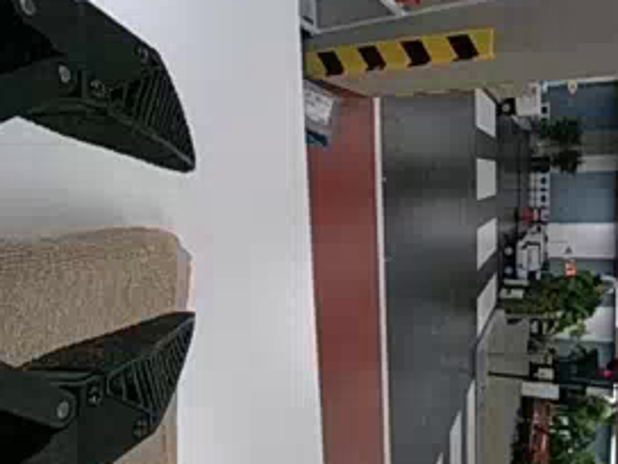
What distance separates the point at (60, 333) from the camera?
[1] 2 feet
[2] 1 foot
[2] 1 foot
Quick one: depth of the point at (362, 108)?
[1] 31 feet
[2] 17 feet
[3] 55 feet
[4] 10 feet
[4] 10 feet
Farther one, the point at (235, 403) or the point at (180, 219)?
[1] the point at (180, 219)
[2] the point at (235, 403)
[2] the point at (235, 403)
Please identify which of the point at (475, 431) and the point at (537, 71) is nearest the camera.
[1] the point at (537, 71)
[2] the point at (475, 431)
[1] the point at (537, 71)
